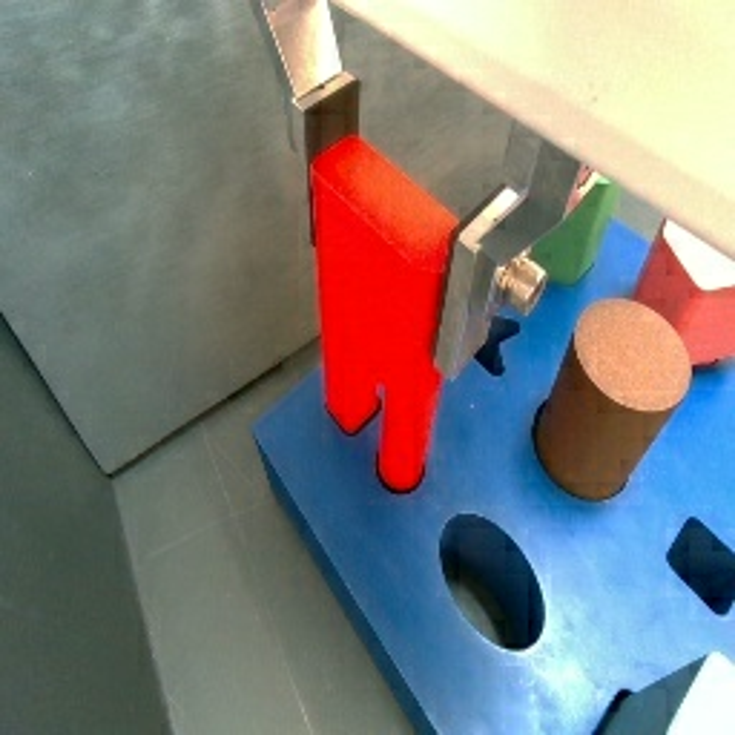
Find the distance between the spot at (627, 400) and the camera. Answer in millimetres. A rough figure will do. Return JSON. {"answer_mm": 153}
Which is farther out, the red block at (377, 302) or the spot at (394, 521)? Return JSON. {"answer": "spot at (394, 521)"}
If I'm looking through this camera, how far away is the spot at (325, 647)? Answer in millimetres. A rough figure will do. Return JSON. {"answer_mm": 213}
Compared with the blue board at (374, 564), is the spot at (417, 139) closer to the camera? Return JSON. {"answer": false}
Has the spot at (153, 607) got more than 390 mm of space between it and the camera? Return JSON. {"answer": false}
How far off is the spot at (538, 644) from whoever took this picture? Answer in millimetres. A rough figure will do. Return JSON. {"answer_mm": 165}
